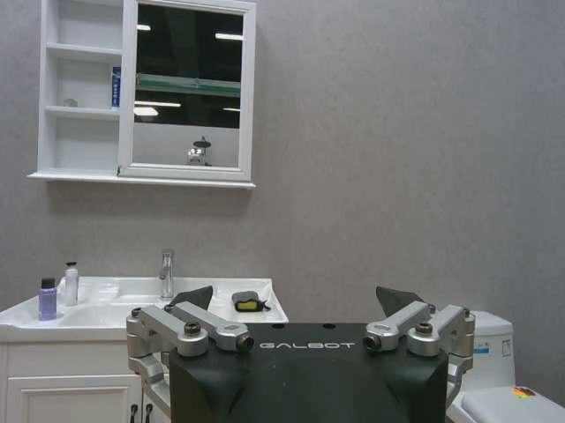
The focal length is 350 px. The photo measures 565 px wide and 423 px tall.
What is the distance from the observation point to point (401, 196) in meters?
1.521

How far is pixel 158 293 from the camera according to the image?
1346 millimetres

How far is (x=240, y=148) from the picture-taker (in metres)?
1.303

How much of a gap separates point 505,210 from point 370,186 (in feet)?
2.198

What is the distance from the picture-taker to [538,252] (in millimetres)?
1619

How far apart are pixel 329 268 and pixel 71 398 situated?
3.247 ft

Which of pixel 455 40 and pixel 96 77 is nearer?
pixel 96 77

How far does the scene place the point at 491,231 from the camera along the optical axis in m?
1.584

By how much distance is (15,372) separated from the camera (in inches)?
34.86

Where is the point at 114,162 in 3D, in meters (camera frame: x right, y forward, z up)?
(-0.642, 1.345, 0.201)

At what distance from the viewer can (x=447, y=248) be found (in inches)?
61.19

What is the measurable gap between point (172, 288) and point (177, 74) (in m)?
0.810

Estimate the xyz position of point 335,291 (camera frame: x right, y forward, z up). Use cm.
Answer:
(24.1, 148.4, -33.3)

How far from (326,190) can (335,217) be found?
0.396 ft

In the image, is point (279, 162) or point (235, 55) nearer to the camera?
point (235, 55)

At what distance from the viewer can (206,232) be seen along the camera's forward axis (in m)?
1.402

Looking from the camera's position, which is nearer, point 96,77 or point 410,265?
point 96,77

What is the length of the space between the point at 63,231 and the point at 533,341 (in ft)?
6.982

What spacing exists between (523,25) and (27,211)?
2.279m

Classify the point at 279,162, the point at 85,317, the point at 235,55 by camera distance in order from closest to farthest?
the point at 85,317 → the point at 235,55 → the point at 279,162

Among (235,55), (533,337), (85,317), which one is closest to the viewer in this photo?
(85,317)

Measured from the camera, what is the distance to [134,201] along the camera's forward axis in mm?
1360

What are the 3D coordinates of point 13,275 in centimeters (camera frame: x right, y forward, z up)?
(-100.9, 130.3, -23.5)
